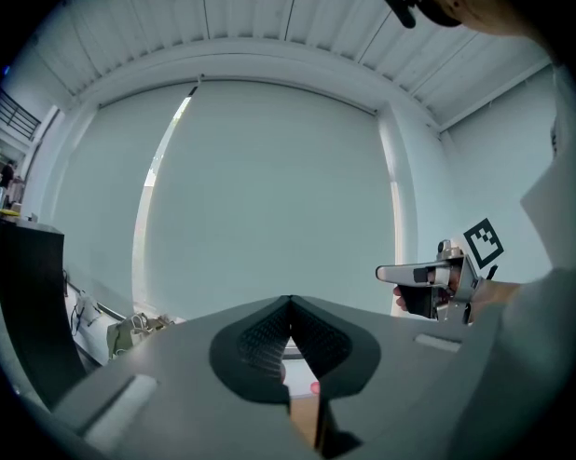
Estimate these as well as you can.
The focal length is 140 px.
[INFO] Euclidean distance the surface at (265, 177) to the surface at (386, 232): 906 mm
[INFO] more distant: the surface at (337, 175) or the surface at (248, 257): the surface at (337, 175)
[INFO] sensor-to-surface at (197, 196) distance: 725 mm
